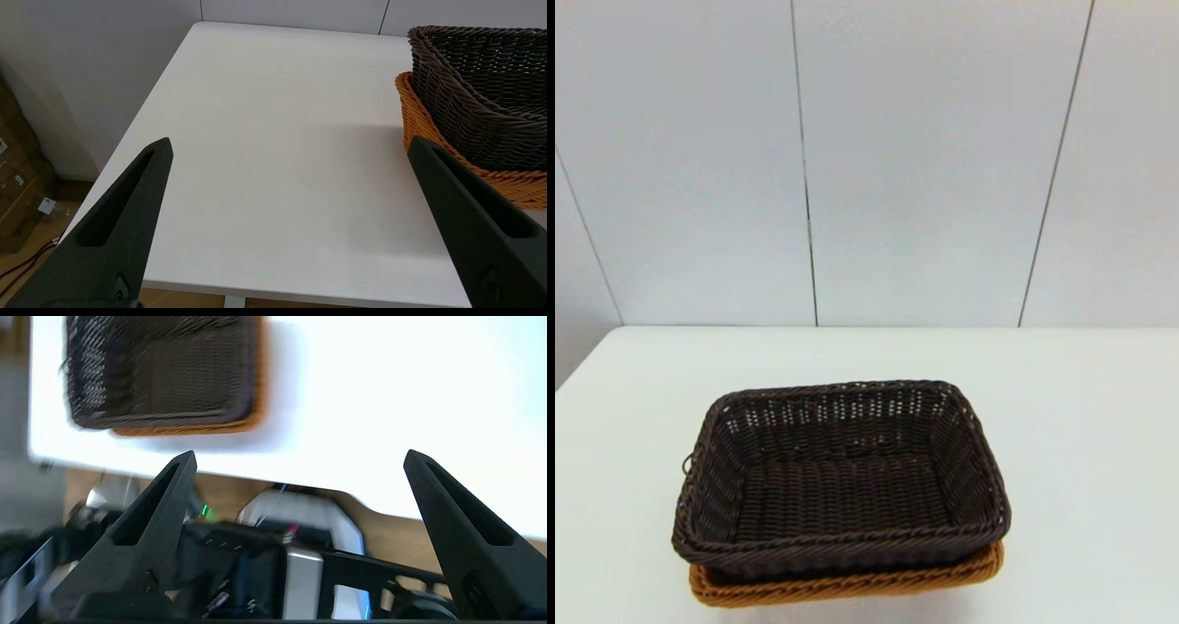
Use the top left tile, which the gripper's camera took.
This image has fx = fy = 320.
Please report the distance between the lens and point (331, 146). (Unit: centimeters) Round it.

42cm or so.

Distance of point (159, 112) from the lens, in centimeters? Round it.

About 45cm.

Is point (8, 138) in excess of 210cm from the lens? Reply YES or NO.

NO

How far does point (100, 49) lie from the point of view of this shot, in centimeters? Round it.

About 77cm from the camera.

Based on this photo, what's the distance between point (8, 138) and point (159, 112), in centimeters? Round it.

Around 76cm.

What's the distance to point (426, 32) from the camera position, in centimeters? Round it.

Maybe 39cm.

